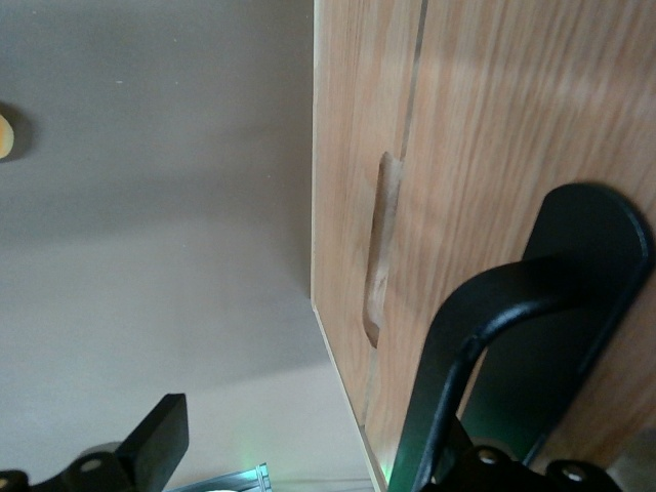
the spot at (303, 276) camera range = 41.4 cm
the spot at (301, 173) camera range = 34.9 cm
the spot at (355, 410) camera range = 30.9 cm
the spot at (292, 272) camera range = 40.6 cm
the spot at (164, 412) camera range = 13.0 cm
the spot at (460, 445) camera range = 11.1 cm
